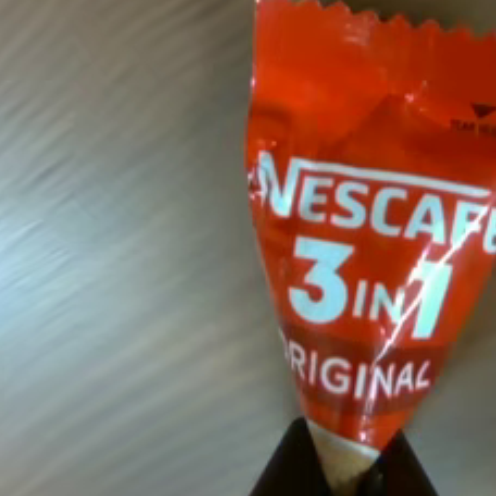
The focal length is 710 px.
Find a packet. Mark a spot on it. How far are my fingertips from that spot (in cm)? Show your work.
Where the fingertips would meet: at (344, 450), depth ≈ 9.5 cm
Packet: at (407, 114), depth ≈ 7.3 cm
Forward = object depth - fingertip depth = 7.3 - 9.5 = -2.2 cm
Right of the fingertips ≈ 0.7 cm
Down from the fingertips ≈ -4.3 cm
Total distance = √(forward² + right² + down²) = √((-2.2)² + 0.7² + (-4.3)²) = 4.9 cm
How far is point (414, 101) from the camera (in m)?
0.072
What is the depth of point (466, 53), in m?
0.073
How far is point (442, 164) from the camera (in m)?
0.073
